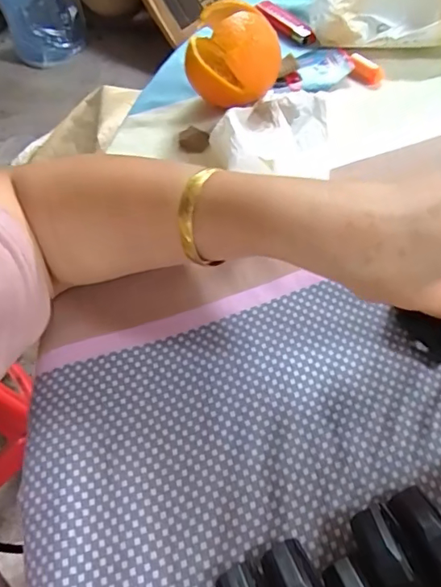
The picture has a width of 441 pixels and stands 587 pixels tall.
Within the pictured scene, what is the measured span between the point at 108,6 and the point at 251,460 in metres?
2.417

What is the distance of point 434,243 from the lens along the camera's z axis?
20.9 cm

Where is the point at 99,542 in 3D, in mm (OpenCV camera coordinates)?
(-57, 119, 251)

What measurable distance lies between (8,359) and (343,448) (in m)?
0.181

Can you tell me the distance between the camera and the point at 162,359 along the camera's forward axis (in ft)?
0.973

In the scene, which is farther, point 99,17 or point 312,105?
point 99,17

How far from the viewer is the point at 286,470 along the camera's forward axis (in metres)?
0.255

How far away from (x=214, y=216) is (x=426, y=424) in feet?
0.512

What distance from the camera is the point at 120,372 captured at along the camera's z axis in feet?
0.969

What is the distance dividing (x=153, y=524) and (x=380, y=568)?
0.354 ft

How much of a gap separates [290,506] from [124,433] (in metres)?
0.095

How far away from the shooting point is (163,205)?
261 millimetres

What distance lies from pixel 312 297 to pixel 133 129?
229mm

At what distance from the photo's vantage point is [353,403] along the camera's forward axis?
10.56 inches

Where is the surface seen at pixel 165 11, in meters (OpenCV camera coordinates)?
(-0.227, -1.185, 2.047)

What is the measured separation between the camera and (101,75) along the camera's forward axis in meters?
2.060

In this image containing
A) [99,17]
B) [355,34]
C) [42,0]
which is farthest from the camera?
[99,17]

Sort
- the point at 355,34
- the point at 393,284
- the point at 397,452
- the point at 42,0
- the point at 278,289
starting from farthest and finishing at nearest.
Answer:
the point at 42,0
the point at 355,34
the point at 278,289
the point at 397,452
the point at 393,284

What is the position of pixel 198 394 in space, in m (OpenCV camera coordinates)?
(-0.011, 0.056, 0.282)

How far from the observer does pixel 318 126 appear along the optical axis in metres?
0.367

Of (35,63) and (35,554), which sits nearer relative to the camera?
(35,554)

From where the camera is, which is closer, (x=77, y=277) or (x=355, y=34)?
(x=77, y=277)

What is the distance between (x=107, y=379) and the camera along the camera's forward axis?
0.965 ft
